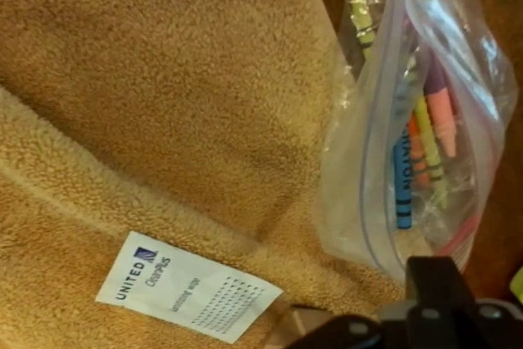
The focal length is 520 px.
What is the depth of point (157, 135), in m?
0.251
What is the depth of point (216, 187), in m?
0.266
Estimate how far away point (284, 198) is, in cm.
27.3
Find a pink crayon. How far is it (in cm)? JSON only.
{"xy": [435, 83], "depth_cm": 23.4}
